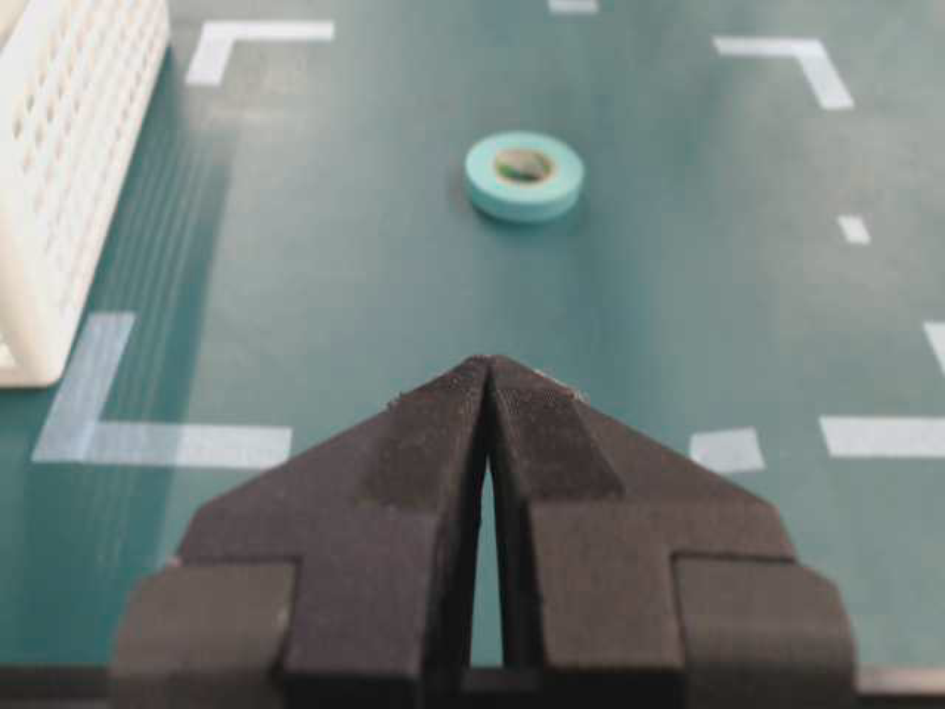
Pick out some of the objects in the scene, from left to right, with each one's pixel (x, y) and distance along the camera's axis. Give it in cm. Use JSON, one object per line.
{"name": "white plastic basket", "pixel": [77, 77], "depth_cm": 35.5}
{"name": "teal tape roll", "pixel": [513, 176], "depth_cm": 43.6}

